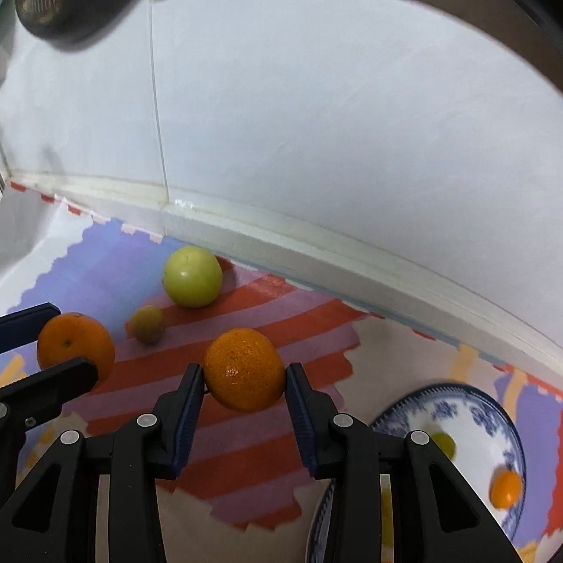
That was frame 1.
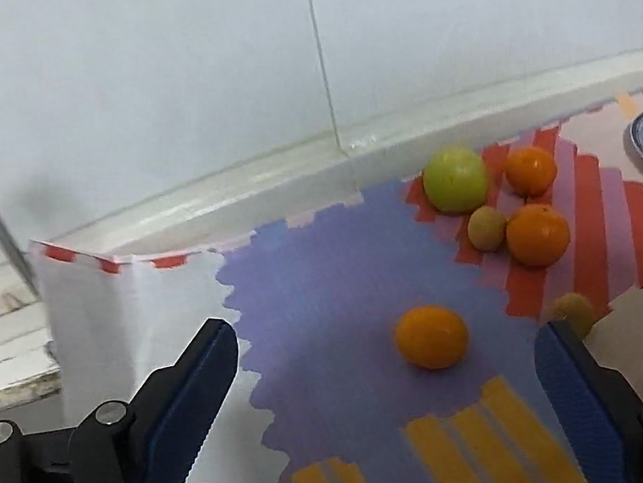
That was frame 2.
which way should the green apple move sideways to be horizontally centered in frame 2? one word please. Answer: left
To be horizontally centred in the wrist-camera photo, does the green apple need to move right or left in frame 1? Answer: right
